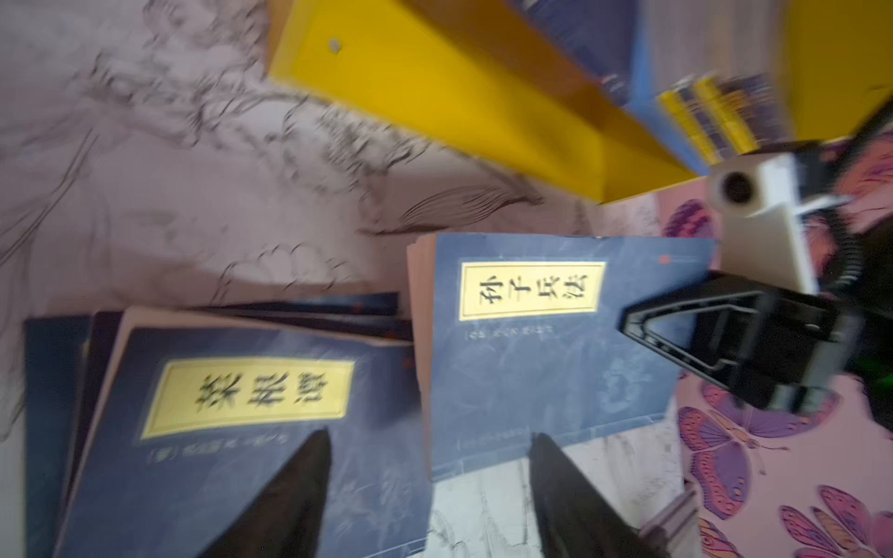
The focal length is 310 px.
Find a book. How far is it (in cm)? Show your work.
Pixel: (528, 363)
Edge pixels: (560, 236), (572, 442)
Span in the image = sqrt((572 - 560)^2 + (442 - 236)^2) = 206 px
True span: about 13.0 cm
Distance = focal length * true span / span in the image = 310 * 13.0 / 206 = 19.6 cm
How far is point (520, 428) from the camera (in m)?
0.19
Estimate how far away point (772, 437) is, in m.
0.57
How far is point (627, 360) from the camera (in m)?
0.20
